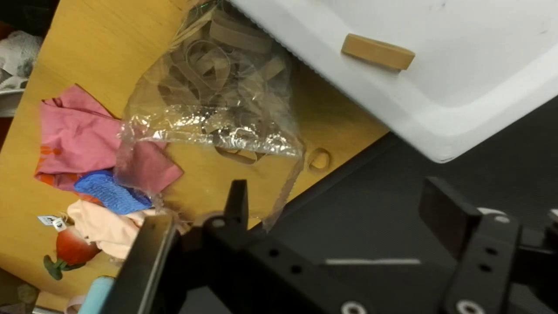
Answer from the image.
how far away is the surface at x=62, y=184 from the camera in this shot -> approx. 19.3 inches
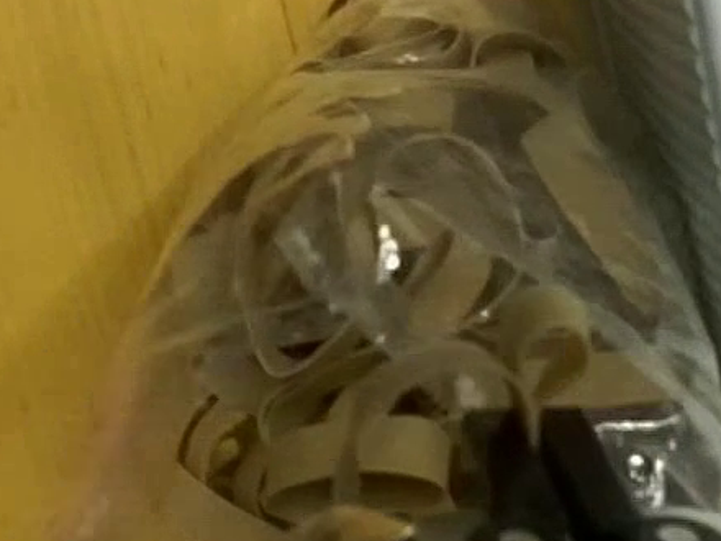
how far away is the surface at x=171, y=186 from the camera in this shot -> approx. 16.9 inches
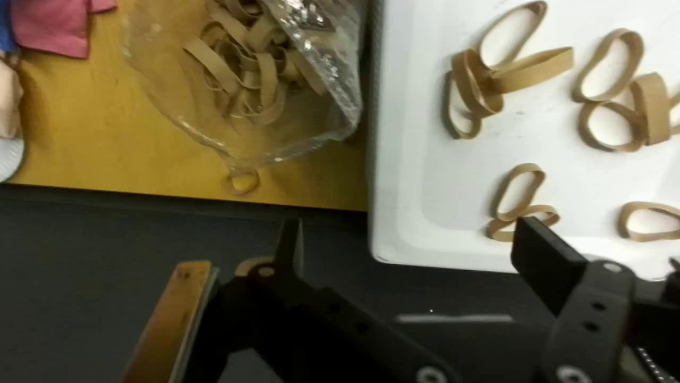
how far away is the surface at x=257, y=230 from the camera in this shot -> approx. 22.0 inches
